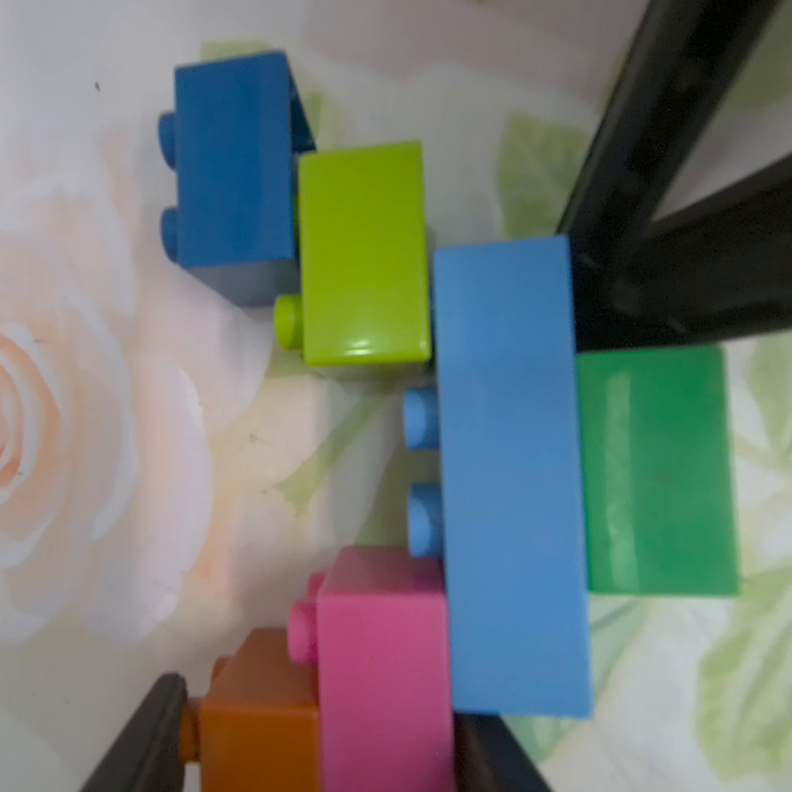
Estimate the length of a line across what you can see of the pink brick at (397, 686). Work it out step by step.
True span ~ 2.0 cm
Opposite edges: (318, 691), (449, 684)
Span in the image = sqrt((449 - 318)**2 + (691 - 684)**2) = 131 px
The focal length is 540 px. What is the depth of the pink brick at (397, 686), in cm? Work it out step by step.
Depth = focal length * true span / span in the image = 540 * 2.0 / 131 = 8.2 cm
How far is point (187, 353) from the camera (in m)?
0.125
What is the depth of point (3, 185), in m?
0.136
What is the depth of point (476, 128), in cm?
11.4
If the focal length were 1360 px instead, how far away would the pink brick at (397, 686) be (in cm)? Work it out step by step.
Depth = focal length * true span / span in the image = 1360 * 2.0 / 131 = 20.8 cm
